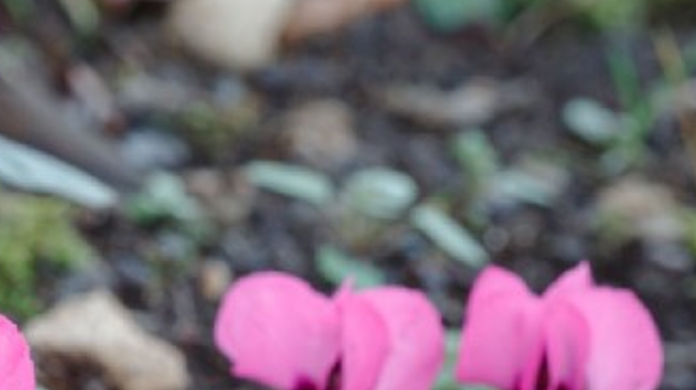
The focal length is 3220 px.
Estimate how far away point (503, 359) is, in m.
0.30
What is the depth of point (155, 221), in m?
0.50
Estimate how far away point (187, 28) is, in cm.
57.5
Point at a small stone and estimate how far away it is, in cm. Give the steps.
Pixel: (107, 352)
Opposite edges: (32, 321), (187, 386)
Size in pixels = √((187 - 32)² + (386 - 321)²) = 168 px
True size ≈ 2.3 cm
Depth = focal length · true size / size in pixels = 3220 · 2.3 / 168 = 44.1 cm
